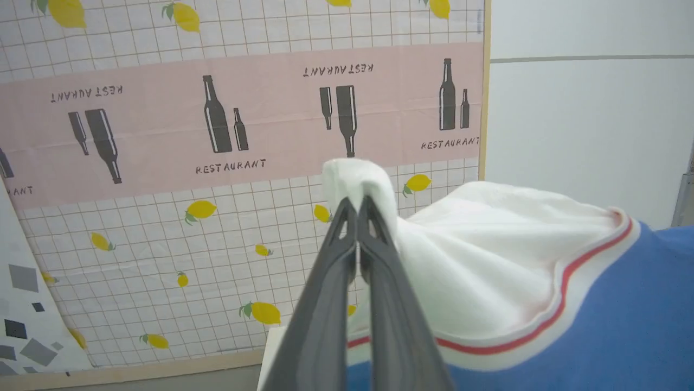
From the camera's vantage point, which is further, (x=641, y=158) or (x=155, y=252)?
(x=641, y=158)

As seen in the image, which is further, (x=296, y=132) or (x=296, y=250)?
(x=296, y=250)

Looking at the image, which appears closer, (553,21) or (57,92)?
(57,92)

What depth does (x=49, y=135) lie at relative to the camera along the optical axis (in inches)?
21.69

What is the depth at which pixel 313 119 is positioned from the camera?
0.623 meters

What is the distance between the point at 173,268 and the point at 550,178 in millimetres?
1220

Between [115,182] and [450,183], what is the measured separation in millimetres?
816

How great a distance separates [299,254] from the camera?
710 mm

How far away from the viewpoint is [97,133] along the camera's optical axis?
22.30 inches

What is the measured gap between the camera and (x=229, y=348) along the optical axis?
0.766m

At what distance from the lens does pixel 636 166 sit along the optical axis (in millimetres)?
965

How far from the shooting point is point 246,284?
71.5 cm

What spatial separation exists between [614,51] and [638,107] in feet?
0.788

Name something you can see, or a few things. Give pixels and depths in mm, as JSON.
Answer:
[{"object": "backdrop", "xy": [163, 245], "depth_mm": 657}]

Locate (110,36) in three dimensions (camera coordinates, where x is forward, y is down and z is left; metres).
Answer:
(0.521, -0.306, 0.480)

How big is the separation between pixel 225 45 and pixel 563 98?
1.018m

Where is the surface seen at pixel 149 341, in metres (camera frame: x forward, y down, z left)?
(0.729, 0.440, 0.553)

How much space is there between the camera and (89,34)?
1.686 feet
